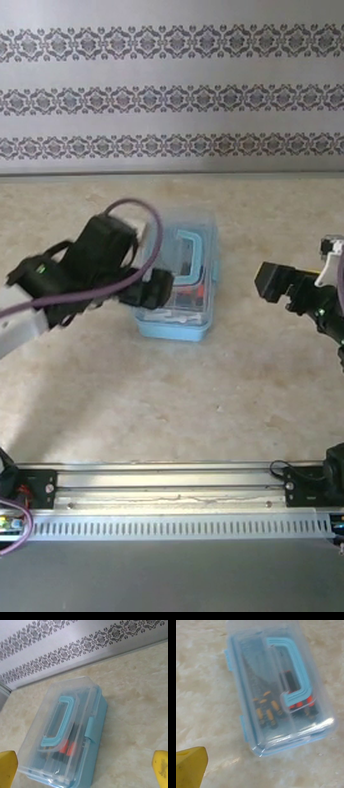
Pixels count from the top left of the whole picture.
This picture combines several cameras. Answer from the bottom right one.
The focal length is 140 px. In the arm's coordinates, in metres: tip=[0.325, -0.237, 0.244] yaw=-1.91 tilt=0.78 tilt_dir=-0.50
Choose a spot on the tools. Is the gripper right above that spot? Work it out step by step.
Tools: pixel (270, 716)
Where the gripper would land: (262, 751)
Error right in the image: about 0.012 m
Error up in the image: about 0.062 m
Image right, in the arm's axes = (cos(yaw), sin(yaw)) = (cos(-1.91), sin(-1.91)) = (-0.333, -0.943)
Image up, in the arm's axes = (-sin(yaw), cos(yaw)) = (0.943, -0.333)
Move = error right * image right + error up * image up = 0.012 * (-0.333, -0.943) + 0.062 * (0.943, -0.333) = (0.054, -0.032) m
New position = tip + move = (0.325, -0.237) + (0.054, -0.032) = (0.379, -0.269) m
Distance to move = sqrt(0.054^2 + (-0.032)^2) = 0.063 m
Lined up (within 0.02 m)? 0.063 >= 0.02, so no
